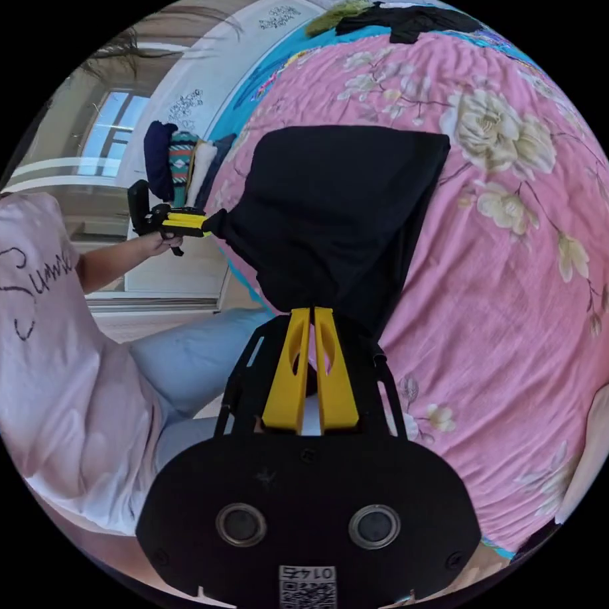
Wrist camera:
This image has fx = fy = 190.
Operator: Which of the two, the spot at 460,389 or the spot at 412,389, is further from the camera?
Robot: The spot at 412,389
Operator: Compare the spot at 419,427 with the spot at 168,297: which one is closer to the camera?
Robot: The spot at 419,427
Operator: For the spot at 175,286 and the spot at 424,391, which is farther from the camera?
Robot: The spot at 175,286
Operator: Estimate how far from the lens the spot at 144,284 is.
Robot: 51.8 inches
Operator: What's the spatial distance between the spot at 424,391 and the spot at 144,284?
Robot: 77.4 inches
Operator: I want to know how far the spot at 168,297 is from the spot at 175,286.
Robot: 5.7 inches
